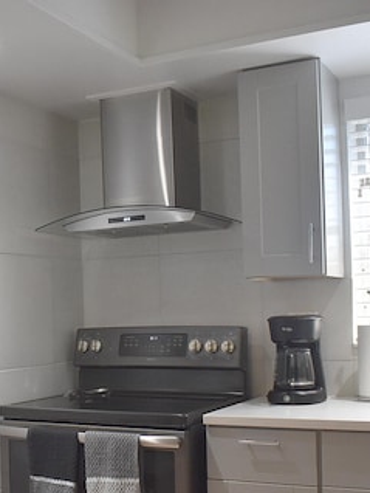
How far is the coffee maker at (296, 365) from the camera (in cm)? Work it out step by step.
Edge pixels: (297, 314), (296, 405)
True size ≈ 33.1 cm
Apparent size = sqrt((297 - 296)^2 + (405 - 314)^2) = 91 px
Focal length ≈ 780 px
Distance = focal length * true size / apparent size = 780 * 33.1 / 91 = 283.7 cm
